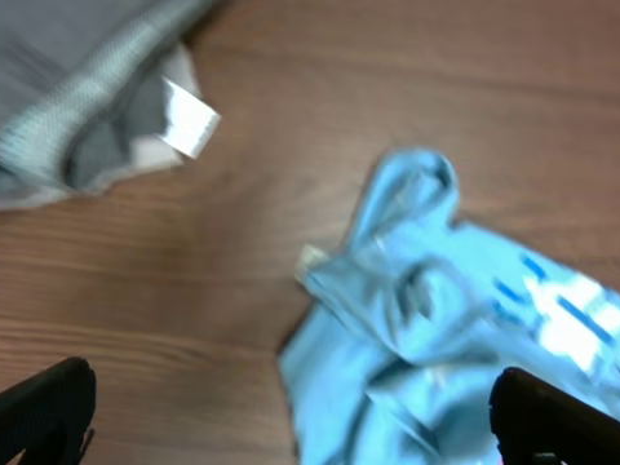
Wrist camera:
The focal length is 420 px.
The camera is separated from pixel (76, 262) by 0.29 m.
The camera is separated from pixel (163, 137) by 0.27 m.
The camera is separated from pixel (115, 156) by 0.24 m.
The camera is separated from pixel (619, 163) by 0.32 m.
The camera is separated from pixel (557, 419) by 0.07 m.
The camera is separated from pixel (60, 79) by 0.21 m.
